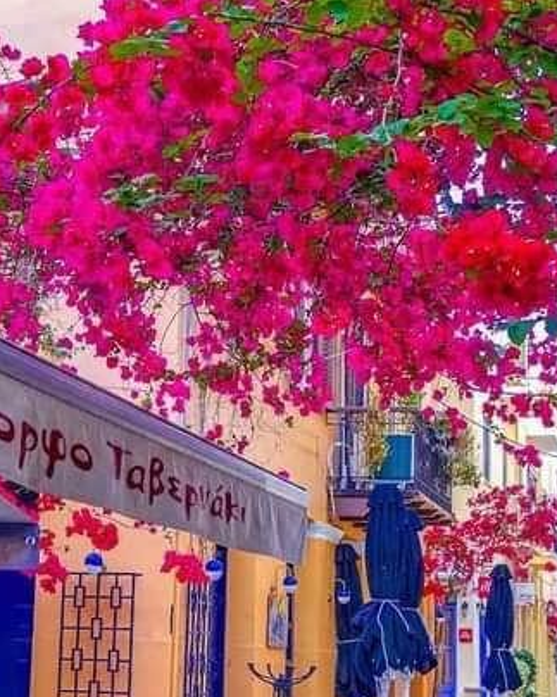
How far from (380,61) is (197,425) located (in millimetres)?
7283

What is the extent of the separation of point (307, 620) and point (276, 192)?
33.8ft

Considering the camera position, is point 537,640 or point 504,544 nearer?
point 504,544

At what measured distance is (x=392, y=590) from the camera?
11725 millimetres

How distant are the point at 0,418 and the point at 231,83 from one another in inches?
62.2

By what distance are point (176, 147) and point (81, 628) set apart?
6.45 metres

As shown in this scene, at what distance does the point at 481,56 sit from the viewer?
4225 millimetres

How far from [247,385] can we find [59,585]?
3270 millimetres

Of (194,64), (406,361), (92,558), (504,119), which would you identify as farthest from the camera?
(92,558)

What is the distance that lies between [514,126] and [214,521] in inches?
87.2

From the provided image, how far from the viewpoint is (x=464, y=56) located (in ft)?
13.7

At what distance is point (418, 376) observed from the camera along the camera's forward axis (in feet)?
24.2

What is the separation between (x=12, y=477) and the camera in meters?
3.78

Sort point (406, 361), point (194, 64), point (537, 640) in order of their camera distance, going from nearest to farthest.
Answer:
point (194, 64) → point (406, 361) → point (537, 640)

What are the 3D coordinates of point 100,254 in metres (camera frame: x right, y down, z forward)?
(-0.77, -0.40, 5.61)

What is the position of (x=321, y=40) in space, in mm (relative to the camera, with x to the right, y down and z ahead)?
(144, -1061, 4621)

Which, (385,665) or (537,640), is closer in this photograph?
(385,665)

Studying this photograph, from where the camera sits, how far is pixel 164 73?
15.4 ft

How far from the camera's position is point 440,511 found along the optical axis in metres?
18.4

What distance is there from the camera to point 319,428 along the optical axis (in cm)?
1535

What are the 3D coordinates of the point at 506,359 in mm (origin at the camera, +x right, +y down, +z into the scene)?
(1120, 61, 6562)

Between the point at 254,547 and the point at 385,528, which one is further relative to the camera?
the point at 385,528

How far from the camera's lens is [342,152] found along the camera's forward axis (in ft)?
12.7
